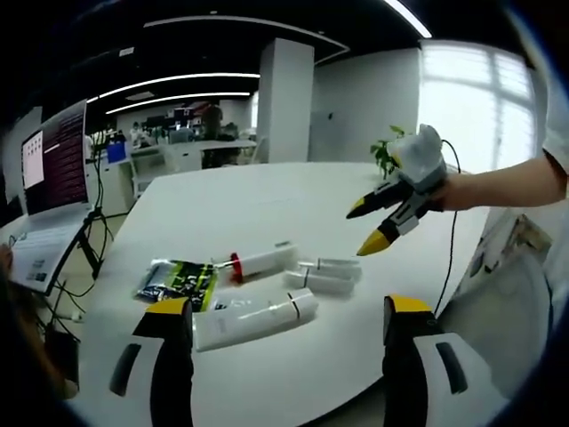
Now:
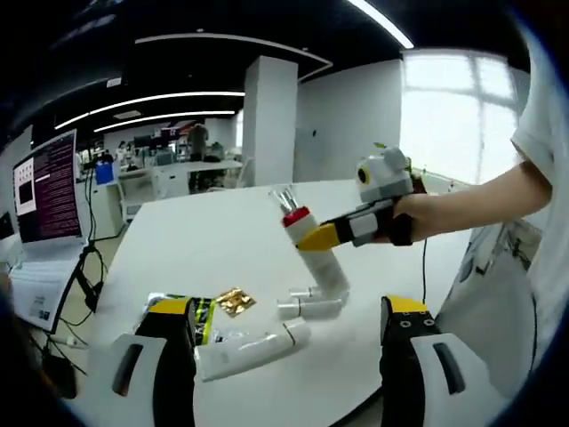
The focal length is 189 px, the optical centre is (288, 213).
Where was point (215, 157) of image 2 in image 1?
[229, 136]
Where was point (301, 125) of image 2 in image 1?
[317, 109]
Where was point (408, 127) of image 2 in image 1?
[425, 116]
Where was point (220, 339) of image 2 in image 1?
[220, 306]
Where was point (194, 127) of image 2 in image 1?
[208, 108]
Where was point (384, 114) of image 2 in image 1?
[401, 101]
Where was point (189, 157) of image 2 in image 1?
[203, 137]
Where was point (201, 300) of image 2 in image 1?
[204, 266]
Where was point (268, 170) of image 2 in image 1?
[282, 150]
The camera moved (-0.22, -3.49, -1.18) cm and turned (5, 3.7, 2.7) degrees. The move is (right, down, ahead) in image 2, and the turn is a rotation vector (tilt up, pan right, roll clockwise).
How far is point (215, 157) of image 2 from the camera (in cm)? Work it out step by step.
Match in image 1: (229, 136)
Lens distortion: too large to triangulate
Depth ~ 293.0 cm
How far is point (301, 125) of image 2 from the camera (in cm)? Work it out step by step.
Match in image 1: (317, 109)
Lens distortion: too large to triangulate
Depth ~ 380.3 cm
